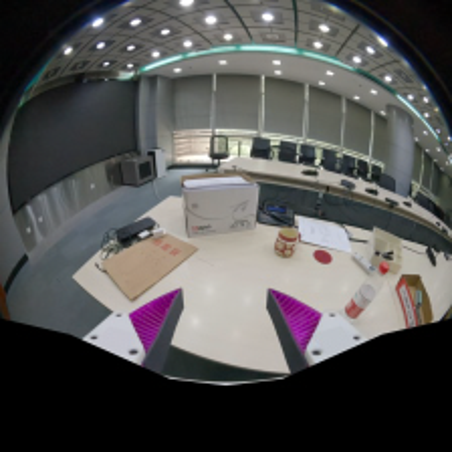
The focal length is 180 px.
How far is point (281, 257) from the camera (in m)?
0.67
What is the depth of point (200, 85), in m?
3.87
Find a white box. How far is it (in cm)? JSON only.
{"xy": [218, 202], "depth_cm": 71.0}
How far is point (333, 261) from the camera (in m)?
0.64
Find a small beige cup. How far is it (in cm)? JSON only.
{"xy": [287, 243], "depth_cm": 62.8}
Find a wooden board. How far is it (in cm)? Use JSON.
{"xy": [148, 263], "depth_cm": 60.1}
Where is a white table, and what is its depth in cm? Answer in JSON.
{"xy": [222, 273], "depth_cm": 58.5}
